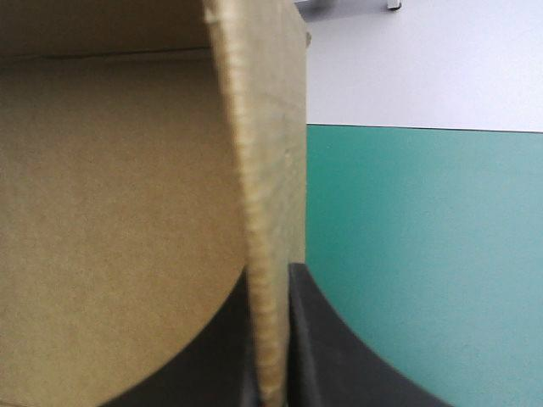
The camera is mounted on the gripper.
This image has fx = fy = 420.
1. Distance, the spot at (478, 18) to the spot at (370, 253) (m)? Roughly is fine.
In the real scene, the spot at (478, 18) and the spot at (370, 253) are separated by 0.36 m, point to point.
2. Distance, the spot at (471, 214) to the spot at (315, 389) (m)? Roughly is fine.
In the real scene, the spot at (471, 214) and the spot at (315, 389) are separated by 0.40 m, point to point.
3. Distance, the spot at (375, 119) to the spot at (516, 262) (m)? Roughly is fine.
In the real scene, the spot at (375, 119) and the spot at (516, 262) are separated by 0.23 m, point to point.
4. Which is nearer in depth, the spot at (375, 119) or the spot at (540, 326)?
Checking the spot at (375, 119) against the spot at (540, 326), the one with less depth is the spot at (540, 326).
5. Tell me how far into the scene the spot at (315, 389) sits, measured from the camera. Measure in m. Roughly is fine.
Along the camera's viewing axis, the spot at (315, 389) is 0.06 m out.
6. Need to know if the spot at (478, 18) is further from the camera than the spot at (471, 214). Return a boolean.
True
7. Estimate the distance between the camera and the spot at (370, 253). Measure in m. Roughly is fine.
In this image, the depth of the spot at (370, 253) is roughly 0.43 m.
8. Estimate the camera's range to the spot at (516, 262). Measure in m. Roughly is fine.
The spot at (516, 262) has a depth from the camera of 0.37 m.
